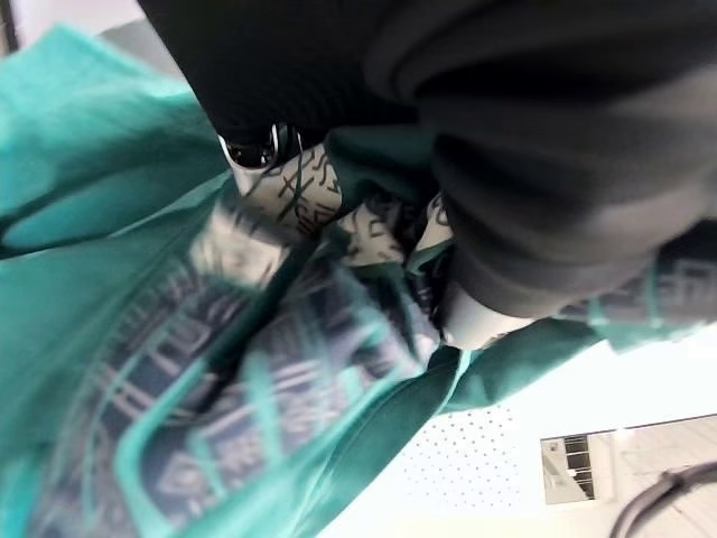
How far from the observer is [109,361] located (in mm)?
85

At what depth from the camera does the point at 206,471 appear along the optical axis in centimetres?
6.3

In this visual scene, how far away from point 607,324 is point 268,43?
8.6 cm

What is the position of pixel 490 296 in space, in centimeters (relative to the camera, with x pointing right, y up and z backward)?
(2.6, -0.2, -7.4)

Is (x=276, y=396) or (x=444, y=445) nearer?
(x=276, y=396)

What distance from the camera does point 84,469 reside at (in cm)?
6.7

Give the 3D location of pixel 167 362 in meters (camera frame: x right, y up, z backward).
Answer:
(-0.042, -0.015, -0.074)

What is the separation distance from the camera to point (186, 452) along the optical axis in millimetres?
62

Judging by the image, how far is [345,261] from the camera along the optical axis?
0.075 metres

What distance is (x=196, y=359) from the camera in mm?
73

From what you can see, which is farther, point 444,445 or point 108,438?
point 444,445

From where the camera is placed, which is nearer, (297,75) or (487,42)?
(487,42)

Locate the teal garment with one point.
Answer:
(134, 370)

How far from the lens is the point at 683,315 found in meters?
0.065

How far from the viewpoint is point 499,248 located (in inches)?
2.47

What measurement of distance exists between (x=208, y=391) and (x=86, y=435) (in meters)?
0.028

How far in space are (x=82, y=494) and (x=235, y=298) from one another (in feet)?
0.152
